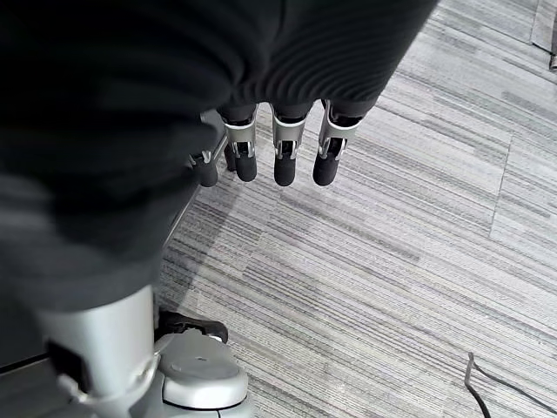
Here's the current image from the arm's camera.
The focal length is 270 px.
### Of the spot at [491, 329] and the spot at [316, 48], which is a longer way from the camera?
the spot at [491, 329]

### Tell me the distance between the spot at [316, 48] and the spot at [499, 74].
about 95.2 centimetres

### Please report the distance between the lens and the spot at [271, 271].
about 57.0 centimetres

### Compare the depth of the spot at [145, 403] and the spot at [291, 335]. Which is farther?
the spot at [291, 335]

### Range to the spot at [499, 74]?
about 71.1 centimetres

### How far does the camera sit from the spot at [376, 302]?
about 56.3 centimetres

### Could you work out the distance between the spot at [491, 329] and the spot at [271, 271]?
about 46.8 centimetres

